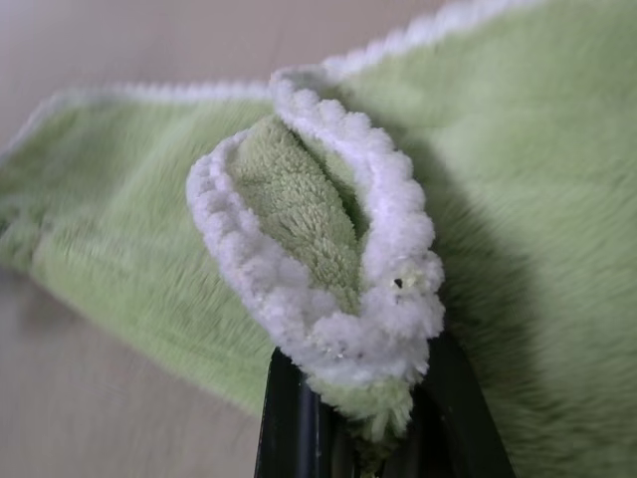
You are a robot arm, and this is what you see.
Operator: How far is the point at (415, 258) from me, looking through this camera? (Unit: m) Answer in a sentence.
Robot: I'd say 0.065 m.
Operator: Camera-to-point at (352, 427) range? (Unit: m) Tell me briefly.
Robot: Maybe 0.060 m.
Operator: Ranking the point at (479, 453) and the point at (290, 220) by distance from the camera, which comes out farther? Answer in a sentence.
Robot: My answer is the point at (290, 220).
